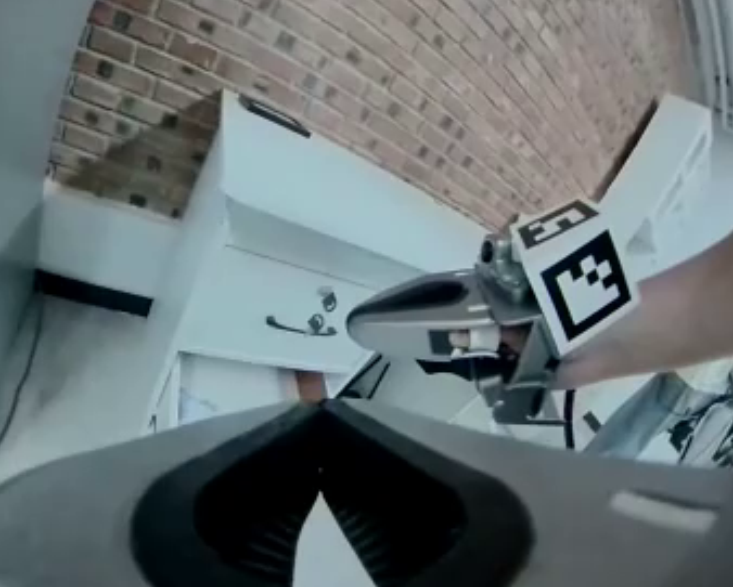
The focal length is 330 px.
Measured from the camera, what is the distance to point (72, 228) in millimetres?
664

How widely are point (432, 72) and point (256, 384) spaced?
0.95 meters

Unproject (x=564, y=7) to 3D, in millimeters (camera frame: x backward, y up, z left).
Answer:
(-824, 974, -751)

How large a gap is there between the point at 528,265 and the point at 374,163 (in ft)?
2.89

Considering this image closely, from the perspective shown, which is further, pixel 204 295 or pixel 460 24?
pixel 460 24

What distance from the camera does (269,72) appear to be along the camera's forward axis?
662mm

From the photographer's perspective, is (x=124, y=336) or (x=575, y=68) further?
(x=575, y=68)

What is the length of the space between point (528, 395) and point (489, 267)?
10.0cm

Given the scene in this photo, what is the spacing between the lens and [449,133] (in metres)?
1.00

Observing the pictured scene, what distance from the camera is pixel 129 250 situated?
2.552 feet

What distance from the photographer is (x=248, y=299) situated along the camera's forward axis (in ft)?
1.33

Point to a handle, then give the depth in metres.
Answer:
[304,328], 0.478 metres

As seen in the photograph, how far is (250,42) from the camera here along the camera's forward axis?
59.4 centimetres

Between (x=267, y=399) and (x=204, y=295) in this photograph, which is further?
(x=267, y=399)

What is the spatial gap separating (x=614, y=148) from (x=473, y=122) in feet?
3.55

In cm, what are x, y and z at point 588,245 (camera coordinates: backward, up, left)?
(-16.7, 2.3, -12.5)

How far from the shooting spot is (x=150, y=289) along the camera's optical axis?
34.65 inches

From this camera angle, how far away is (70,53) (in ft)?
1.24
